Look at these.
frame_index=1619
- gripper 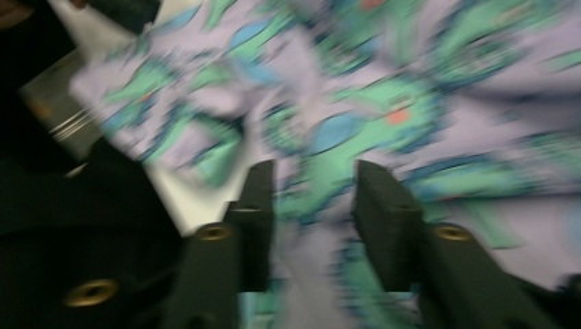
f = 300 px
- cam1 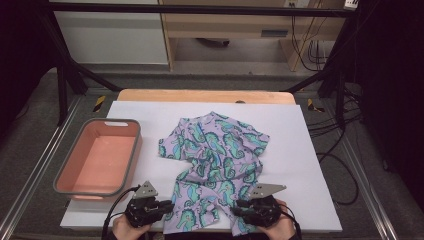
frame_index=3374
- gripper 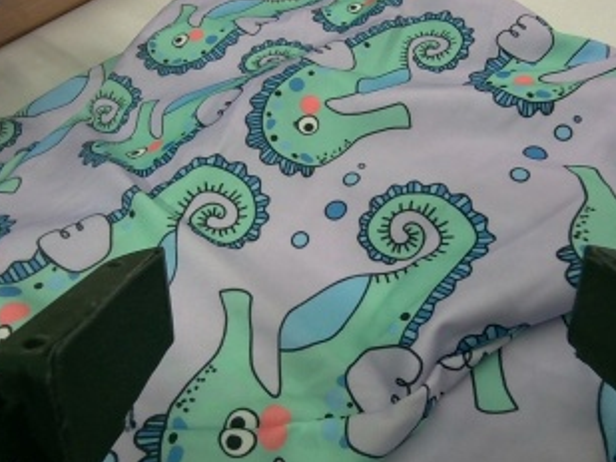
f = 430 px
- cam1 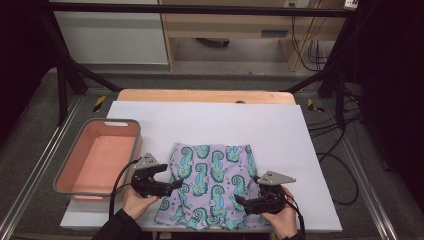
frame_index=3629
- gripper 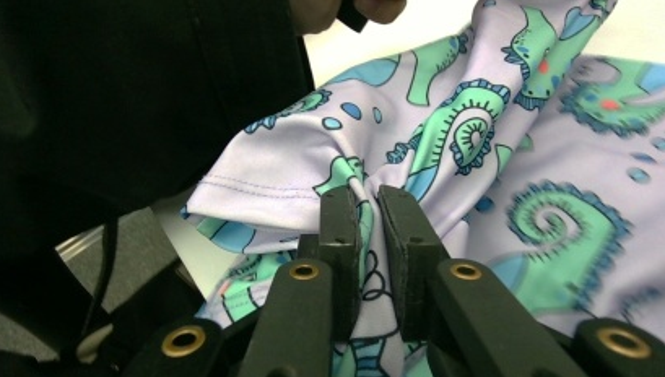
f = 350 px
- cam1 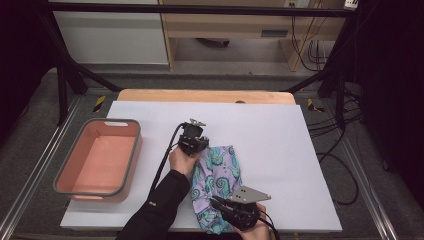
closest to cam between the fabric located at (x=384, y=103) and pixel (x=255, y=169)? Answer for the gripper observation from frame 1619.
Pixel (x=255, y=169) is closest.

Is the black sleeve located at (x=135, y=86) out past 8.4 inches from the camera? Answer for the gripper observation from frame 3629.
no

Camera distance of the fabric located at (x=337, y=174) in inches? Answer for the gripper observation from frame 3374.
That's 6.2 inches.

